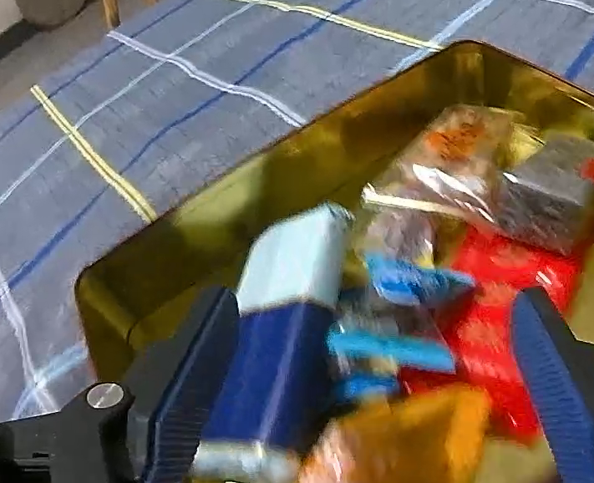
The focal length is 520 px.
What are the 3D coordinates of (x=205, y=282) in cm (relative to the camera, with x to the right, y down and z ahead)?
(-4.6, 2.1, 25.5)

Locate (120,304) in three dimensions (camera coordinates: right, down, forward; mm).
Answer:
(-84, 32, 235)

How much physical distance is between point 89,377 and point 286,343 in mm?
116

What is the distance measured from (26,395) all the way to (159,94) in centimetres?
25.4

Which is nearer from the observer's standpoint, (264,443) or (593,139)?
(264,443)

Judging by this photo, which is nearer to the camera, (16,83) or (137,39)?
(137,39)

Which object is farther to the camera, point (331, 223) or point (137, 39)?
point (137, 39)

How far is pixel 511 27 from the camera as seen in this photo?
325mm

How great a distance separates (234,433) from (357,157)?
149 millimetres

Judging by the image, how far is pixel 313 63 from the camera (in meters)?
0.356

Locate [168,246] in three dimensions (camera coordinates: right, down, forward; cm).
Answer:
(-6.0, 0.3, 23.4)

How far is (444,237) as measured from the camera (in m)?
0.214

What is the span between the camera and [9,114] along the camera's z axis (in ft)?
1.549

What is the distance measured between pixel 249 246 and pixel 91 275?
0.081 metres

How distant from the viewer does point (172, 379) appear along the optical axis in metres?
0.087

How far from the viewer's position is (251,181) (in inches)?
9.32

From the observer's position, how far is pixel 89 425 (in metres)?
0.075

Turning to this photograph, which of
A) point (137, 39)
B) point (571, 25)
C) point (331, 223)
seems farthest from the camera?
point (137, 39)

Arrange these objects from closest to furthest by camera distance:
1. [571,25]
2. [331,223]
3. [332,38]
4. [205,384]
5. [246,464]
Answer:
[205,384]
[246,464]
[331,223]
[571,25]
[332,38]

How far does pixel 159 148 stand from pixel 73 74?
22.7cm

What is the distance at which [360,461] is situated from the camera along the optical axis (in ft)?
0.477

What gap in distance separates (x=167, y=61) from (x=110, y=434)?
0.404 meters

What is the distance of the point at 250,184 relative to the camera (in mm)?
237
